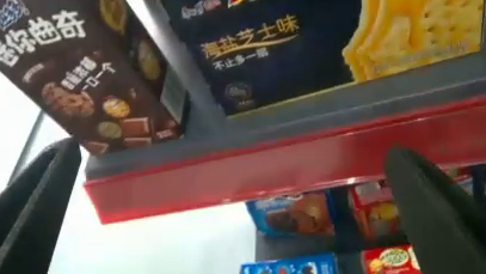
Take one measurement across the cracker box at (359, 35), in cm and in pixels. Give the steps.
Physical span ~ 12.5 cm
Edges: (178, 35), (480, 35)
Span in pixels = 480 - 178 = 302 px
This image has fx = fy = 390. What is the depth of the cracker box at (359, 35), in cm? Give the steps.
Distance from the camera = focal length * physical span / span in pixels = 390 * 12.5 / 302 = 16.1 cm
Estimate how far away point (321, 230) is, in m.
0.525
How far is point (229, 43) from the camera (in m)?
0.169
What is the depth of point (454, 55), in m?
0.170
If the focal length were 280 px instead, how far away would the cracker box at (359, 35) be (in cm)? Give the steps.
Distance from the camera = focal length * physical span / span in pixels = 280 * 12.5 / 302 = 11.6 cm
